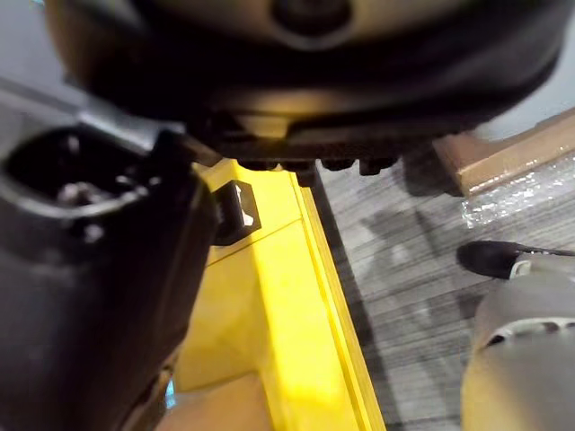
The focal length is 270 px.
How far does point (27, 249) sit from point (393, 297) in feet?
2.266

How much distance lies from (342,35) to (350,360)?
49.9 cm

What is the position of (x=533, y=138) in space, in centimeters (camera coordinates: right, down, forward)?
(39.2, -14.0, 43.7)

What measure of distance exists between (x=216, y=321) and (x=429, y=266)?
49.7cm

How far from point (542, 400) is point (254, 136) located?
21.6 centimetres

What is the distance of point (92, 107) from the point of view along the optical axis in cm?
4.3

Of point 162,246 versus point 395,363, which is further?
point 395,363

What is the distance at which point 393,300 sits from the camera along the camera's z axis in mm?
644

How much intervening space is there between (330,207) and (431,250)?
27.5 cm

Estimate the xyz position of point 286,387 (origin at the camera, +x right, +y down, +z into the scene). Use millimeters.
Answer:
(-13, 305, 507)

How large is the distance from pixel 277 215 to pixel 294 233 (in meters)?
0.058

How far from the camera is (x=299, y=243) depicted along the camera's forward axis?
0.522m

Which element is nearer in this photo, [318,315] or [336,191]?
[318,315]

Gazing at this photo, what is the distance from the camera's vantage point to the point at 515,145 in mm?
449

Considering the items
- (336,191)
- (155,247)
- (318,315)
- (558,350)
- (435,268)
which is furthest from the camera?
(336,191)

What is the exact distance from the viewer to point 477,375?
0.200 metres

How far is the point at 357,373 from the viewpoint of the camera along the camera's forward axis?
45.8 centimetres

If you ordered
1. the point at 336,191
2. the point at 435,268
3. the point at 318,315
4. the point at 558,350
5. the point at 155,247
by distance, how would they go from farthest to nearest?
1. the point at 336,191
2. the point at 435,268
3. the point at 318,315
4. the point at 558,350
5. the point at 155,247

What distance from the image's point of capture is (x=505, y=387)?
17.5cm

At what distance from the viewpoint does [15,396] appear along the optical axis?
33 mm

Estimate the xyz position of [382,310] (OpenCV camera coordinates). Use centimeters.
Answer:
(21.5, 21.1, 65.8)

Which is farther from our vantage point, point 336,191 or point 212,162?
point 336,191

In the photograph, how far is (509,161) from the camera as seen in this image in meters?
0.492
